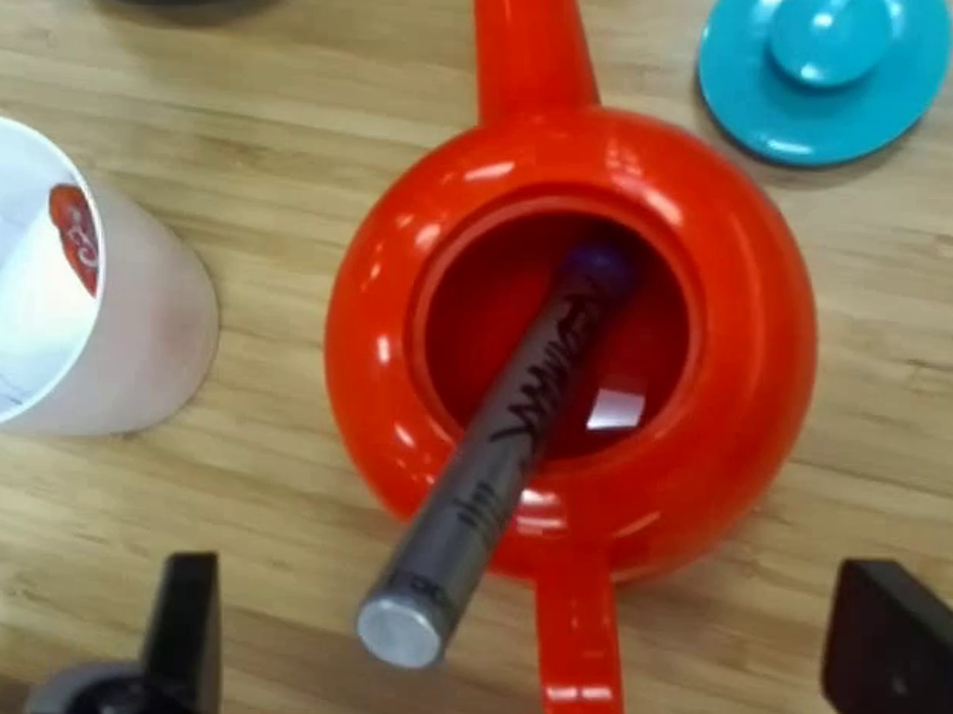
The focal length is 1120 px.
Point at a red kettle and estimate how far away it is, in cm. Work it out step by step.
Position in the image: (685, 408)
Edge pixels: (344, 264), (798, 425)
Size in the image = √((798 − 344)² + (425 − 264)²) = 482 px
Physical size ≈ 9.5 cm
Distance = focal length × physical size / size in the image = 1120 × 9.5 / 482 = 22.1 cm
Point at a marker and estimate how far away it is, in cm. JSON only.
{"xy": [420, 595], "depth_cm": 16.7}
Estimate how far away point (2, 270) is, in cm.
29.2
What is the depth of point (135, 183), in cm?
33.4
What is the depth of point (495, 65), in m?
0.234
